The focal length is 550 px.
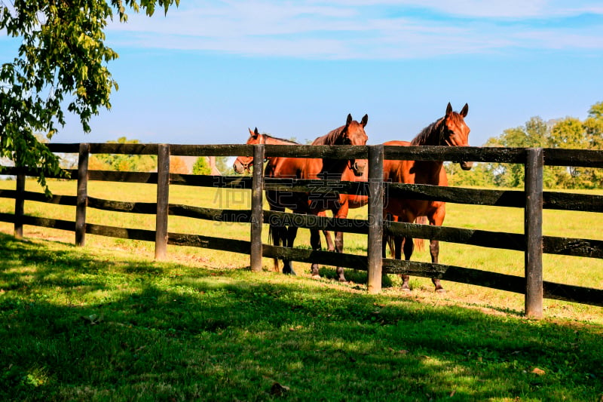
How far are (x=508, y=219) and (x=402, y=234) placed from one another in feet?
54.5

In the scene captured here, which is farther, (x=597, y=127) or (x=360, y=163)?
(x=597, y=127)

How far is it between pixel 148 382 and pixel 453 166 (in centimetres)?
5391

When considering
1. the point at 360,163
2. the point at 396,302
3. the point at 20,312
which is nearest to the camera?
the point at 20,312

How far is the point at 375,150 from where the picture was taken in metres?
7.92

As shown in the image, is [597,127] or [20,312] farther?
[597,127]

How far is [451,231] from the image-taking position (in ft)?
24.3

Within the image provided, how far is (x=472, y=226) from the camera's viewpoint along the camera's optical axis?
2034 centimetres

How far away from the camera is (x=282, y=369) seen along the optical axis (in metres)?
4.59

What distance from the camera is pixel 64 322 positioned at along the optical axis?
5.55 metres

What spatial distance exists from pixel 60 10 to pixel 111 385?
8070 mm

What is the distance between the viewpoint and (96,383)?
424cm

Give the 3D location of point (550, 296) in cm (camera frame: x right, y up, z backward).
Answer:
(310, -119, -689)

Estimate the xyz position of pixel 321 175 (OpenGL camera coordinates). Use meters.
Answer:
(0.35, 0.45, -9.66)

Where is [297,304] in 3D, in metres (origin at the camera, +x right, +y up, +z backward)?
(-0.05, -1.26, -6.77)

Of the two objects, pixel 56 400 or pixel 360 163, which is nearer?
pixel 56 400

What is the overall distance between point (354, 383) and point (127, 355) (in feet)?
6.46

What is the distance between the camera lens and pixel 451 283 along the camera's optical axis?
10.5m

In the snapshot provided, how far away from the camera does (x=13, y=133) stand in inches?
325

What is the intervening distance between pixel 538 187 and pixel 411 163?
2.69m

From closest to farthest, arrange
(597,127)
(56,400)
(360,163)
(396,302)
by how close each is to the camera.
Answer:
(56,400), (396,302), (360,163), (597,127)

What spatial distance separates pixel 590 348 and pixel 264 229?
13475 mm

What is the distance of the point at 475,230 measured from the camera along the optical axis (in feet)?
24.0
